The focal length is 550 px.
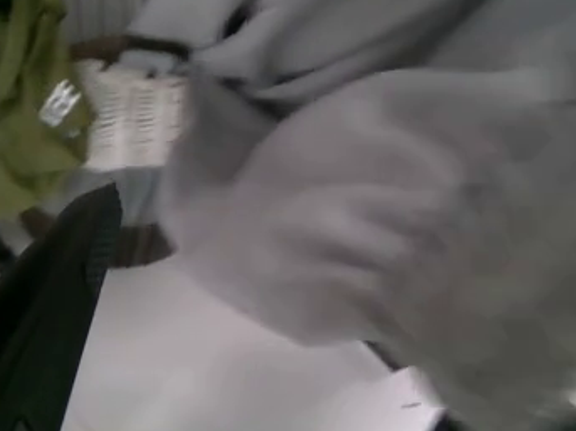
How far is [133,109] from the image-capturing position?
1.694 feet

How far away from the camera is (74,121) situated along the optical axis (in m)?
0.458

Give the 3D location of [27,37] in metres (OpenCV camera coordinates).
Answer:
(-0.192, -0.132, 0.396)

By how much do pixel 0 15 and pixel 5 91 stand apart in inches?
2.19

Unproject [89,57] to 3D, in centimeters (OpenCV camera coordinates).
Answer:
(-17.1, -13.7, 46.5)

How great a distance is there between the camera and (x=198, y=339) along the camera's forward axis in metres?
0.848

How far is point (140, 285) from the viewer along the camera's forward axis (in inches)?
33.60

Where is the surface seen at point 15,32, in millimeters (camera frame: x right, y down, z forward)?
(-196, -132, 386)

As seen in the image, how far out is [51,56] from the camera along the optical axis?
1.382 ft

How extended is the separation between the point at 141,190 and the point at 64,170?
0.478 ft

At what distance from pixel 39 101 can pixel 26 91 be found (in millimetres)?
13

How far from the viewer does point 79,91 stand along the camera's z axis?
44.1 cm

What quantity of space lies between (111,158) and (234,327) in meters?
0.404

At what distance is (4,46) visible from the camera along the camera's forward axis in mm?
397

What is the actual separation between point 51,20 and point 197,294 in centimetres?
54.1

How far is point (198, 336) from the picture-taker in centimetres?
85.1

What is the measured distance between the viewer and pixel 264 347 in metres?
0.882
